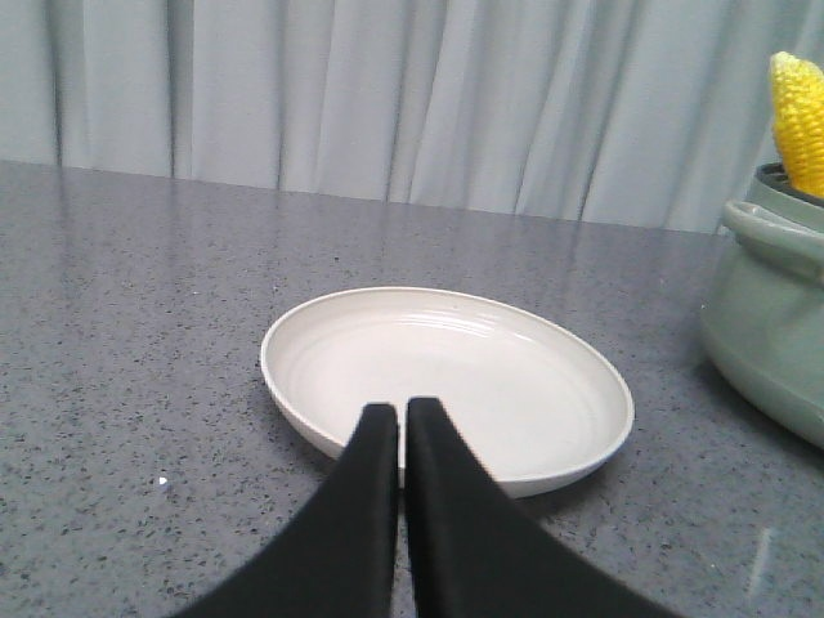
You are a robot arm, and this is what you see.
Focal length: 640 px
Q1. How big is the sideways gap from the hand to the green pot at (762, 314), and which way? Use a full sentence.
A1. The horizontal offset in the image from the tool tip to the green pot at (762, 314) is 21 centimetres right.

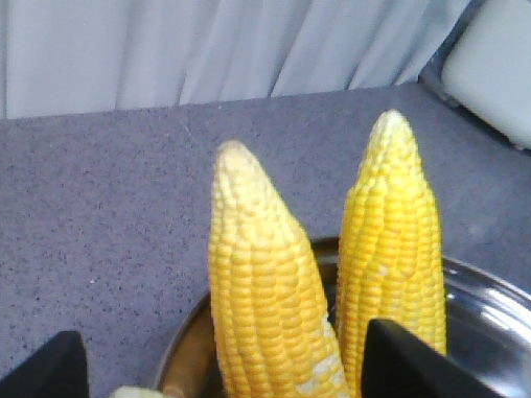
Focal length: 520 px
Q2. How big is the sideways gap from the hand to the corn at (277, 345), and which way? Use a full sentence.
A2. The horizontal offset in the image from the tool tip to the corn at (277, 345) is 2 centimetres right.

